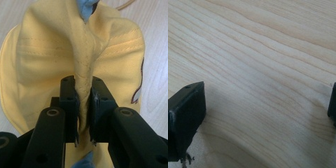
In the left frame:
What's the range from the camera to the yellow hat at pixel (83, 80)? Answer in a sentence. It's 89 millimetres away.
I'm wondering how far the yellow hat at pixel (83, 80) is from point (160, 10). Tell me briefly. Estimated: 243 millimetres.
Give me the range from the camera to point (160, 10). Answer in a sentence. Its depth is about 261 millimetres.
